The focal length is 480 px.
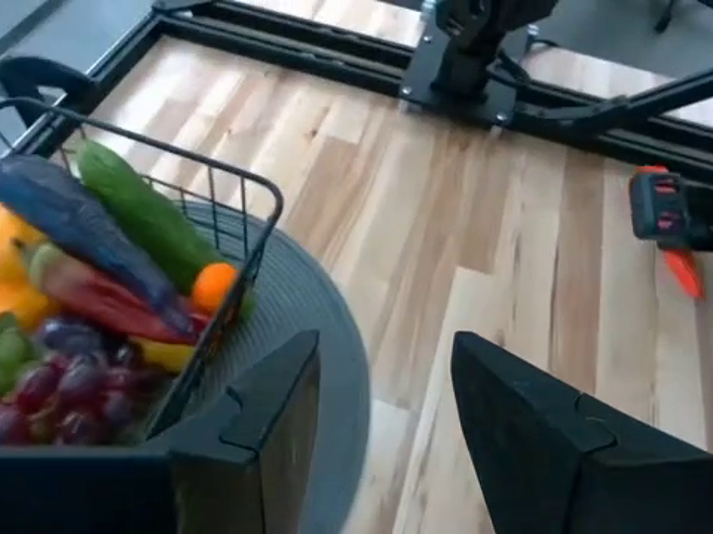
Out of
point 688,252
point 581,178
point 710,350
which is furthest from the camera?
point 581,178

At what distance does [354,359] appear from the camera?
15.18 inches

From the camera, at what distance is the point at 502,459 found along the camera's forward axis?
8.0cm

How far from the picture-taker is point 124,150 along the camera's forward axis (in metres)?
0.48

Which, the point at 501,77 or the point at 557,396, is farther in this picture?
the point at 501,77

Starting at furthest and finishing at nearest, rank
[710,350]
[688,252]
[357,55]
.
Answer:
[357,55] > [688,252] > [710,350]

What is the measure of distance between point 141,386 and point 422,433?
0.660 ft

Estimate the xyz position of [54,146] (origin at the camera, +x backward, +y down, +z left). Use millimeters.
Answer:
(-474, -121, 302)

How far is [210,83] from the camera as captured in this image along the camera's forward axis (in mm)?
549

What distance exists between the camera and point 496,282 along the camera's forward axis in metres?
0.44

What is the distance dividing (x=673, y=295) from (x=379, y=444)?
0.31 meters

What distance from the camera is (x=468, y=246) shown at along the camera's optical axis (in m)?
0.46

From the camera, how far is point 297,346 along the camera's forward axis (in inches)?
3.72

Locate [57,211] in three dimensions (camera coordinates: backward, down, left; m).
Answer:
(-0.295, -0.035, 0.186)

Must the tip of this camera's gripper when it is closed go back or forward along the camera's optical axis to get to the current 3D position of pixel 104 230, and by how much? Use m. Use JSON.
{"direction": "forward", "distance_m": 0.187}

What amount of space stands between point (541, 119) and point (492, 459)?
520mm

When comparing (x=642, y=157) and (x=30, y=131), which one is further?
(x=642, y=157)

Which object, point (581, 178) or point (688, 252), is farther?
point (581, 178)

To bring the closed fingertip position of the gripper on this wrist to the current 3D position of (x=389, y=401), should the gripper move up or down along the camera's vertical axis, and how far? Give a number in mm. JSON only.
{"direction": "down", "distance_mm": 84}

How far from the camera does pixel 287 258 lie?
16.97 inches

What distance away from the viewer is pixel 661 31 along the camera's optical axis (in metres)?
2.23

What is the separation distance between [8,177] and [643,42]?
8.488 ft

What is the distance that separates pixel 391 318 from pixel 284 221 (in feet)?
0.45

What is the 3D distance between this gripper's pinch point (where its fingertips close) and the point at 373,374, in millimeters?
280

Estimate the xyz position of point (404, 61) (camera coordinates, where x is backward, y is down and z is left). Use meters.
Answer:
(-0.583, -0.249, -0.058)

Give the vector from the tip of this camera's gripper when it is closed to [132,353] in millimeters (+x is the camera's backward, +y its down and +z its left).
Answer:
(-197, 36, 153)

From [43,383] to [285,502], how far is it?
21.9 centimetres
